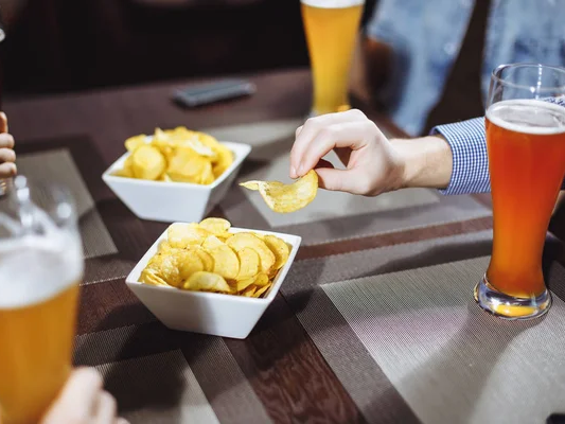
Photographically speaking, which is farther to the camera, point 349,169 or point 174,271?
point 349,169

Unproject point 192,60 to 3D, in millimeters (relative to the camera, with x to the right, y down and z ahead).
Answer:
(-510, -856, 3919)

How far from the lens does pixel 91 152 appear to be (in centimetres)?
142

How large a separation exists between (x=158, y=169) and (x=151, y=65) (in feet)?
9.55

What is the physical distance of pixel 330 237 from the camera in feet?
3.66

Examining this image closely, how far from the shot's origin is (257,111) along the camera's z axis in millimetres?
1623

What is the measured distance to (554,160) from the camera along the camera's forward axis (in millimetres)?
844

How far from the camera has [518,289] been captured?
92 centimetres

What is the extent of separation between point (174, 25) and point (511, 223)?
3154mm

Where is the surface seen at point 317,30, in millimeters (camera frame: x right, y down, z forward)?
(77, -400, 1524)

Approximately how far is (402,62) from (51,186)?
187cm

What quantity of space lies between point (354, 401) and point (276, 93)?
3.57 feet

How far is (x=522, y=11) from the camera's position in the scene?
2049 millimetres

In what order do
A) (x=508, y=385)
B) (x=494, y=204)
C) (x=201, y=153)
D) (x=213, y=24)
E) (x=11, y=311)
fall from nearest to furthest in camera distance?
(x=11, y=311)
(x=508, y=385)
(x=494, y=204)
(x=201, y=153)
(x=213, y=24)

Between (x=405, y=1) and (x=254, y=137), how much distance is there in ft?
3.62

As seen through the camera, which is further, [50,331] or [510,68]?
[510,68]

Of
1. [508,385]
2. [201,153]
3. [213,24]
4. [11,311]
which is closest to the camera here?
[11,311]

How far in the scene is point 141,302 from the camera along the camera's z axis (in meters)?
0.93

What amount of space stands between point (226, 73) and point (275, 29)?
1.25 ft

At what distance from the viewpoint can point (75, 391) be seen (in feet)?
2.02

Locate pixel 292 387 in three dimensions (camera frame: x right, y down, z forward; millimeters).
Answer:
(11, 198, 782)

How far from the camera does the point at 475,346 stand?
2.79 feet

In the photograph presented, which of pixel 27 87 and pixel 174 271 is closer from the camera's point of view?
pixel 174 271
